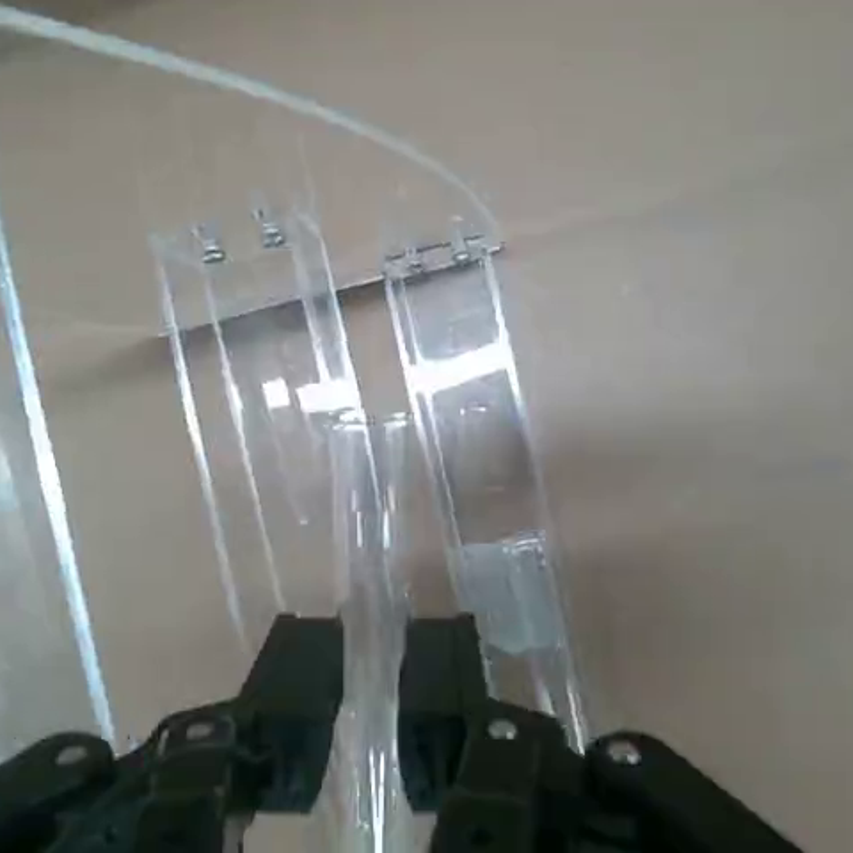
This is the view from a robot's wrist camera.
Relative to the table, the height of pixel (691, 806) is 0.209 m.
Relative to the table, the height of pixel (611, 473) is 0.000 m.
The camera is 0.298 m above the table.
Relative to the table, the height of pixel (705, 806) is 0.208 m.
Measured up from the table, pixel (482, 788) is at 0.211 m.
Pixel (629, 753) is 0.198 m above the table.
